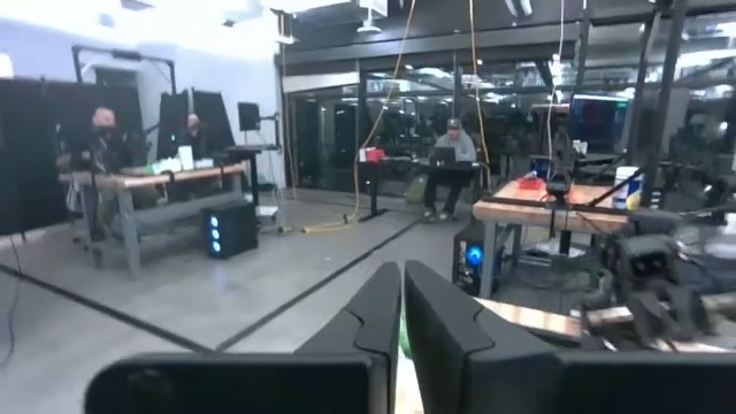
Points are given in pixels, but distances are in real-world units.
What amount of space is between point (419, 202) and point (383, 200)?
1.717ft

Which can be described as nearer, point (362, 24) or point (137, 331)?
point (137, 331)

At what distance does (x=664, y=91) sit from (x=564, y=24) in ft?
7.846

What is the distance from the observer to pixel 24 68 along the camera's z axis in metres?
3.430

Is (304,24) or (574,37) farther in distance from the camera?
(304,24)

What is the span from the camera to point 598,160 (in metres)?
2.685

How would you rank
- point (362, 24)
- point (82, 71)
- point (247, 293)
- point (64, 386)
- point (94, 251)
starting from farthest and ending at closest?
point (362, 24)
point (82, 71)
point (94, 251)
point (247, 293)
point (64, 386)

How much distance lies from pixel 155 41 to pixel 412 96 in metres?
2.880

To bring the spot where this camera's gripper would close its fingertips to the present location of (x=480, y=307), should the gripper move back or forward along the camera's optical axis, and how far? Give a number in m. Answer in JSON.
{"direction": "back", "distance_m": 0.035}

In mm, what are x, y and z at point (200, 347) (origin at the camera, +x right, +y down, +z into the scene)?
(-992, 803, 2164)

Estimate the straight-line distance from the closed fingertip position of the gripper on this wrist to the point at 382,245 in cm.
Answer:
383.3

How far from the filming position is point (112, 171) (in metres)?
3.226

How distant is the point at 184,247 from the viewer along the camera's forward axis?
3.911 metres

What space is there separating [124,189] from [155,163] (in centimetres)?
48.4

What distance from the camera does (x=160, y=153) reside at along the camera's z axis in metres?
3.555

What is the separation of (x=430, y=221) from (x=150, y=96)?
135.78 inches

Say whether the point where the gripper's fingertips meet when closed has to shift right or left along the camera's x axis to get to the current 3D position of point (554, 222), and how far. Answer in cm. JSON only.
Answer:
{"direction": "right", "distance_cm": 83.9}

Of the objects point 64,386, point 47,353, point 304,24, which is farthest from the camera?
point 304,24

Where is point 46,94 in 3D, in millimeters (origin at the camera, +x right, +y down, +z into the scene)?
(-3022, -1081, 3439)

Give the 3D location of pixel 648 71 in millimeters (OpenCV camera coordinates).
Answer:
(1866, -933, 2474)

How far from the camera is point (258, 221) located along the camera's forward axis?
397.0 centimetres

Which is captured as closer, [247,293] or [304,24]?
[247,293]

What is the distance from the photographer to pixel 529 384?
40 mm

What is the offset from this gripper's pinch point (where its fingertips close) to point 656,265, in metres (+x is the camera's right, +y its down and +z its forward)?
(0.359, 0.051, 0.366)

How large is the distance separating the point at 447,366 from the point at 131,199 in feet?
12.127

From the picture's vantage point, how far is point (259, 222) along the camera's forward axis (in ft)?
13.025

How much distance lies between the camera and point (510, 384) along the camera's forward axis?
45mm
